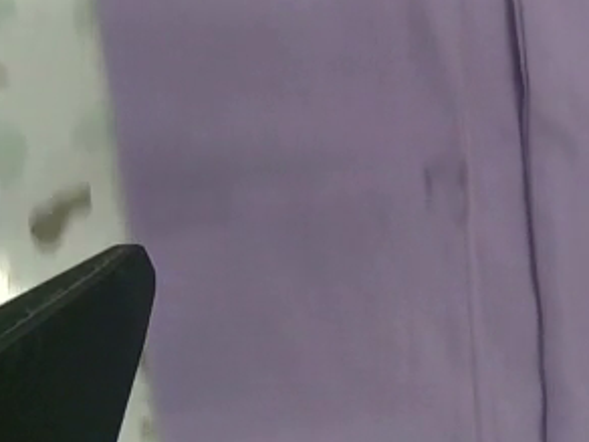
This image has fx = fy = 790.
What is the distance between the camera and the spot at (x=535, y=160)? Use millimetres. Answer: around 250 mm
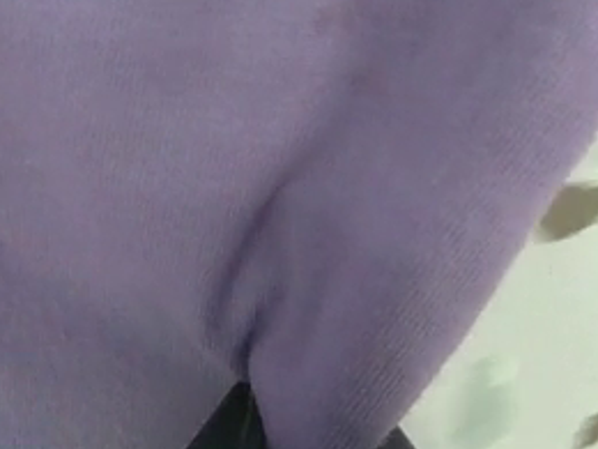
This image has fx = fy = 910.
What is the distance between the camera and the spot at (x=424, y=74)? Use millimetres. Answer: around 147 mm
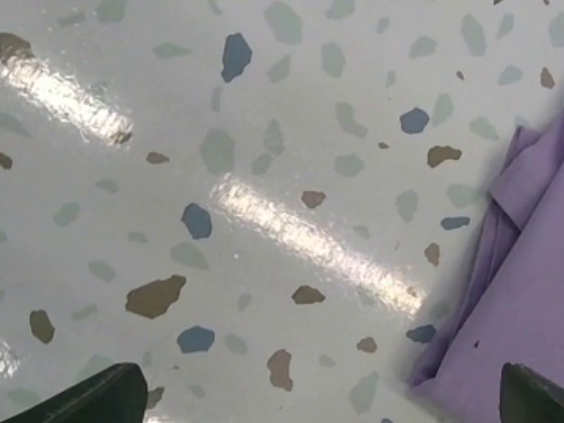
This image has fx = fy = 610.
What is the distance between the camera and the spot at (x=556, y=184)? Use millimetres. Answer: around 293 mm
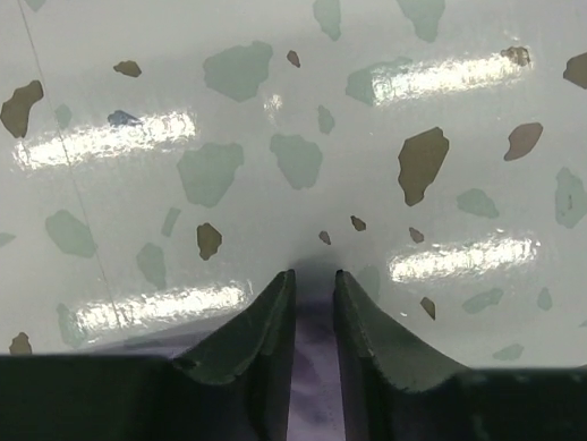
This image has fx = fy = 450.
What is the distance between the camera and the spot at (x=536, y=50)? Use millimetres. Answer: around 129 mm
